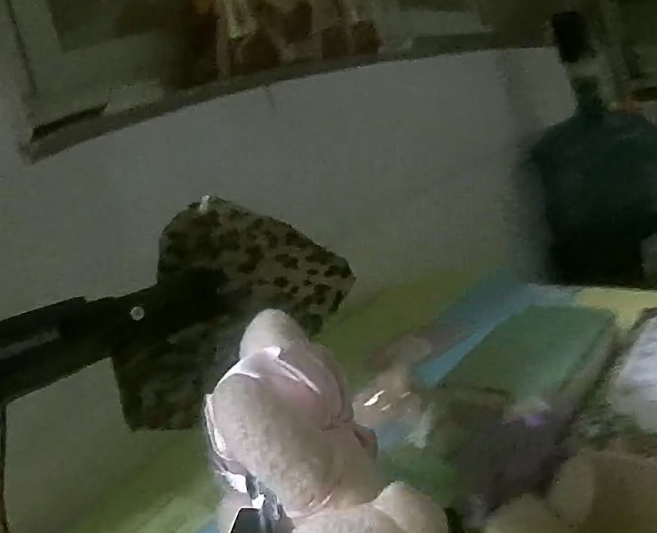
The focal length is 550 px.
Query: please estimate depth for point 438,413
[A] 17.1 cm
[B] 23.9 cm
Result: B
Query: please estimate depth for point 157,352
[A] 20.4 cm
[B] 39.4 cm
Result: A
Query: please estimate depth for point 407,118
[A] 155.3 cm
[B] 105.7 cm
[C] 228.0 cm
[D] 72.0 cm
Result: D
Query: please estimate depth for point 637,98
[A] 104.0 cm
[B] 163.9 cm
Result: B
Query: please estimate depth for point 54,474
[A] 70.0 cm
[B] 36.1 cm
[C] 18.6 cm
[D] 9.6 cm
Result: B
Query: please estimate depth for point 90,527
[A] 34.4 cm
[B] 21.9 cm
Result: A
